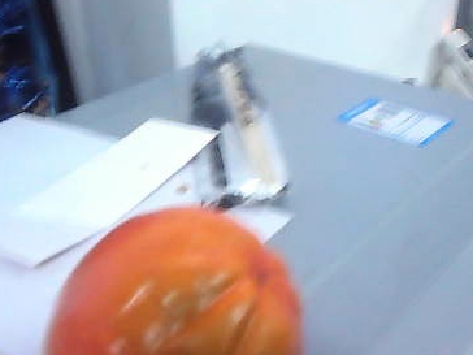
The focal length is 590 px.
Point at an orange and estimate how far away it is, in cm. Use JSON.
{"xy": [176, 325], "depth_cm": 14.5}
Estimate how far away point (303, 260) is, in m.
0.272
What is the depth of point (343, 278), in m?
0.261
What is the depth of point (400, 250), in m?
0.278
